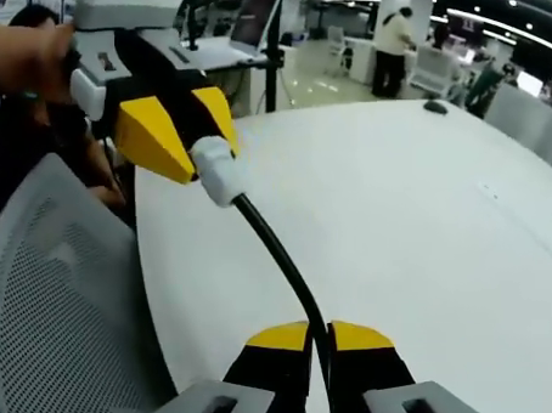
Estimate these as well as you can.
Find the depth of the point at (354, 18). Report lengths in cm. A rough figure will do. 442 centimetres
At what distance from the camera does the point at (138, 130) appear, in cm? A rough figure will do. 10 centimetres
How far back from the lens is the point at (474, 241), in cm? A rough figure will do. 30 centimetres
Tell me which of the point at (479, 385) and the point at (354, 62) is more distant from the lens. the point at (354, 62)
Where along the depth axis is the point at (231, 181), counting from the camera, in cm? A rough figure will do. 11 centimetres
